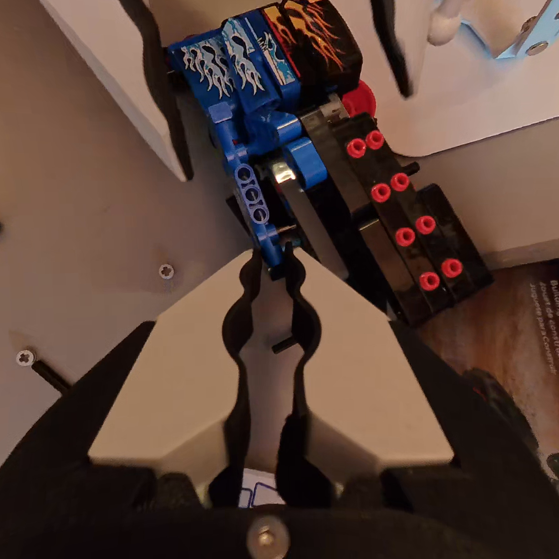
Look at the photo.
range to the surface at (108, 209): 189 millimetres
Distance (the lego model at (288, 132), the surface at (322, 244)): 41 millimetres
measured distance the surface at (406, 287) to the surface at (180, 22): 193 millimetres
